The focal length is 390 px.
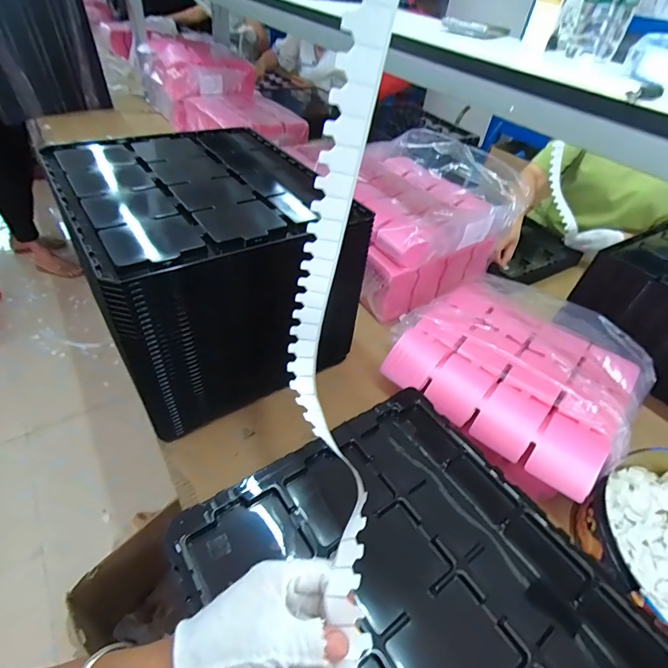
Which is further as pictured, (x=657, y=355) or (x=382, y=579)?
(x=657, y=355)

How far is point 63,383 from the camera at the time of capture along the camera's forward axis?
134.1cm

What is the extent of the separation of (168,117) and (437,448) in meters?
1.590

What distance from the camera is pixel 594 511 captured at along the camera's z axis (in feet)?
1.638

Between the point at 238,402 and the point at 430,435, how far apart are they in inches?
11.62

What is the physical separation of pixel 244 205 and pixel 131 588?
31.91 inches

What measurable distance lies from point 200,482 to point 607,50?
31.48 inches

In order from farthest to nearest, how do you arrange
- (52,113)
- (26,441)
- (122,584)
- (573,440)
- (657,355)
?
(52,113)
(26,441)
(122,584)
(657,355)
(573,440)

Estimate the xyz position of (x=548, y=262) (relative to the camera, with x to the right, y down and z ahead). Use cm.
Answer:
(53.2, -17.8, 98.0)

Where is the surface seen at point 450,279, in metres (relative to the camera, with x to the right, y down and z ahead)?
(0.254, -0.119, 0.863)

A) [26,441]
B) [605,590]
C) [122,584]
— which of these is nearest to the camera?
[605,590]

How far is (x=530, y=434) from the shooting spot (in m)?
0.548

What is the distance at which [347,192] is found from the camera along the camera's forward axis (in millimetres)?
311

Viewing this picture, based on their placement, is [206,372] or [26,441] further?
[26,441]

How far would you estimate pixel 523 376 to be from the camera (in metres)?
0.596

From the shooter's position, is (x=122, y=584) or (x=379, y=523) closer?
(x=379, y=523)

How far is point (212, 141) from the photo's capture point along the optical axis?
0.660m

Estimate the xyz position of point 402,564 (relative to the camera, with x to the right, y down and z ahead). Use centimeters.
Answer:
(7.1, 24.0, 41.0)

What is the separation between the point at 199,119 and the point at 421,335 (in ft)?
3.648

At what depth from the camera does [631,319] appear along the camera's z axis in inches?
28.48

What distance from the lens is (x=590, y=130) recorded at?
1.343 feet

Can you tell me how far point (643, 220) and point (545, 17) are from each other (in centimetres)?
72.2

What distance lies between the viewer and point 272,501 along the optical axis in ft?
1.341
